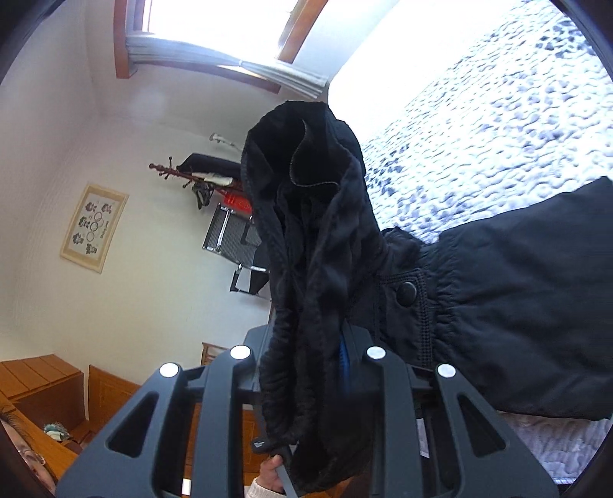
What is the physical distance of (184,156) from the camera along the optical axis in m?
2.37

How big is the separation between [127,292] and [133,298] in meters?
0.10

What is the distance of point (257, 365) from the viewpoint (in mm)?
76

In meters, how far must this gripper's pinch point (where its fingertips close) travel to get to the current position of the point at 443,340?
0.18

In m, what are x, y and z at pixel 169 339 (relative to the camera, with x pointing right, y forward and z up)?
(-1.473, 2.053, -0.938)

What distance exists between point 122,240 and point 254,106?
203.9cm

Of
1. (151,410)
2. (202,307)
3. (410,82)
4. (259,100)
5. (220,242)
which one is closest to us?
(151,410)

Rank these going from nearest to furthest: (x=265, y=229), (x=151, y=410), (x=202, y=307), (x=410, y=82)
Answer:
(x=151, y=410) → (x=265, y=229) → (x=410, y=82) → (x=202, y=307)

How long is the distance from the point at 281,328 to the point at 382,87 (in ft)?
2.97

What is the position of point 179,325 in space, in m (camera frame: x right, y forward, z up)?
(-1.355, 2.135, -0.785)

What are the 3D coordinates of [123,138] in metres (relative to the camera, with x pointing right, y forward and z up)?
(-2.445, 2.114, 1.492)

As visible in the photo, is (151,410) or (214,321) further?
(214,321)

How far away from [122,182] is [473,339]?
3.19 meters

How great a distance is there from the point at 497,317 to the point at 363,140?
69.5cm

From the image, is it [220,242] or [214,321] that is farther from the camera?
[214,321]

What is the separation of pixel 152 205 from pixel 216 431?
9.264ft

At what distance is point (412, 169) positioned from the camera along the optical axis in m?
0.45

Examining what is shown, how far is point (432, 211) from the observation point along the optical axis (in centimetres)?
36.7

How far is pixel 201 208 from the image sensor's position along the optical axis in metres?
2.37

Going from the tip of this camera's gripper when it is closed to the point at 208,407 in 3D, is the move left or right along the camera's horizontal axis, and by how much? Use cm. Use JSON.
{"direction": "left", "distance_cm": 2.9}

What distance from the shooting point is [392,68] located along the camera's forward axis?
0.63 meters

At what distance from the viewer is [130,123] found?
2157mm

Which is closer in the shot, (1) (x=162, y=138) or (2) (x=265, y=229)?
(2) (x=265, y=229)

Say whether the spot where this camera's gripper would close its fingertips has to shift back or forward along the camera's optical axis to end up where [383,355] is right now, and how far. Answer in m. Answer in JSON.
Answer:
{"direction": "back", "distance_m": 0.054}

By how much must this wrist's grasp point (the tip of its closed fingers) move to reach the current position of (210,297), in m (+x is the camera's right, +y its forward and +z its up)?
(-1.035, 2.193, -0.448)

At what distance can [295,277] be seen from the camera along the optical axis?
9.3 cm

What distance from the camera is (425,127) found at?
1.419 feet
